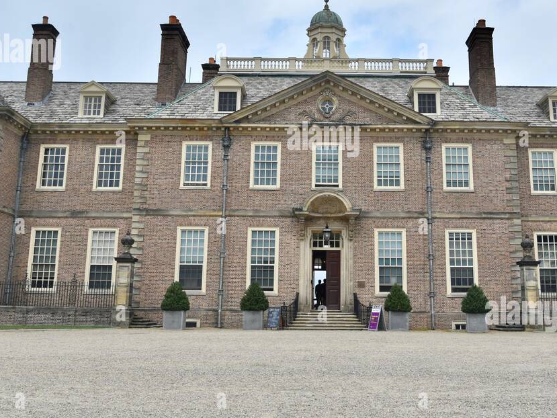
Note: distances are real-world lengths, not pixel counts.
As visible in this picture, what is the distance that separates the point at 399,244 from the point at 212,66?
1485 cm

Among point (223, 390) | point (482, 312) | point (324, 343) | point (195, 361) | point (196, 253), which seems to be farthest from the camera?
point (196, 253)

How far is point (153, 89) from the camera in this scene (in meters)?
32.4

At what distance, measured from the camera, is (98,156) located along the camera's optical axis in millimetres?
28887

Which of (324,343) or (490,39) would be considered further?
(490,39)

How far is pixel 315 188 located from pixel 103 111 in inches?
450

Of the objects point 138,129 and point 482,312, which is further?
point 138,129

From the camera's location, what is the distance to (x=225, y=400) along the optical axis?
7495 millimetres

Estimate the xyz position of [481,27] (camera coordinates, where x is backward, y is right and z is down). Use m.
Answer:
(-29.81, 10.40, -9.32)

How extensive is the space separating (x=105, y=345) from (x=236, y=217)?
11565 millimetres

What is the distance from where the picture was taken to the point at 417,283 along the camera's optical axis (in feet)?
83.5

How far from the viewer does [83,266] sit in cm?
2804

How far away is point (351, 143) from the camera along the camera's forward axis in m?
26.6

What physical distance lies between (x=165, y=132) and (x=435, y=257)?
43.0ft

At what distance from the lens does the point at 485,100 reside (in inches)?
1166

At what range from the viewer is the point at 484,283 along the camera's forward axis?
25.3 meters

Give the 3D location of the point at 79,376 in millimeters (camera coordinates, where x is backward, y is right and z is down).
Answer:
(-9766, -3054, 2575)

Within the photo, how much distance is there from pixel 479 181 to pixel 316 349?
1471cm

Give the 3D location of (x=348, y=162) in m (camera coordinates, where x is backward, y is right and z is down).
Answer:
(-26.58, 3.11, -2.08)

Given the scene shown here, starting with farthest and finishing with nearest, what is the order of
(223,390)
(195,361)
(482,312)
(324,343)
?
(482,312) → (324,343) → (195,361) → (223,390)

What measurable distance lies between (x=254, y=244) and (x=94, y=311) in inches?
270

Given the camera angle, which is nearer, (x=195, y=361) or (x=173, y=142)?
(x=195, y=361)

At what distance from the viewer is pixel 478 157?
26271mm
